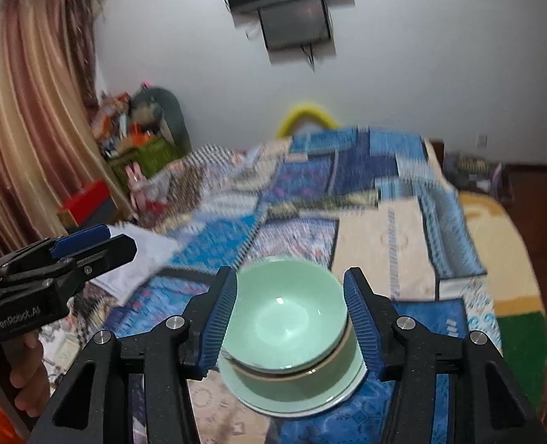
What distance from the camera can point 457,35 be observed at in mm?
941

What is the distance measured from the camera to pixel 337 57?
1.287m

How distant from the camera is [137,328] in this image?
0.386m

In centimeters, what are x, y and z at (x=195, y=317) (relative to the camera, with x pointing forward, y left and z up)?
(8.6, 2.8, -3.5)

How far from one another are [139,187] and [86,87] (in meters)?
1.404

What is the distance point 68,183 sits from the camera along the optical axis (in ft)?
4.478

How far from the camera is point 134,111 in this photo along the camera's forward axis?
1607 mm

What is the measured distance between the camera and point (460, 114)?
4.112ft

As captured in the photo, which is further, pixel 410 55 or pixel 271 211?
pixel 410 55

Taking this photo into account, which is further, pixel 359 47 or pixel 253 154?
pixel 359 47

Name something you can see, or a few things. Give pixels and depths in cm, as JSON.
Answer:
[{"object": "pale green round plate", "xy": [296, 403], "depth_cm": 22.8}, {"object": "blue patchwork bedspread", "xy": [379, 169], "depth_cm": 66.6}]

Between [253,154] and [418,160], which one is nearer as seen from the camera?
[418,160]

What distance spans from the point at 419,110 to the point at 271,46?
3.316ft

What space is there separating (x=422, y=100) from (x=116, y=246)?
1.737 meters

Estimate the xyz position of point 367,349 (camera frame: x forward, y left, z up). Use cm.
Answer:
(7.9, -3.3, -4.6)

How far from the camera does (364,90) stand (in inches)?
53.94

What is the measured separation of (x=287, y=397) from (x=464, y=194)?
496mm

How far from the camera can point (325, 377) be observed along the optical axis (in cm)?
22.9
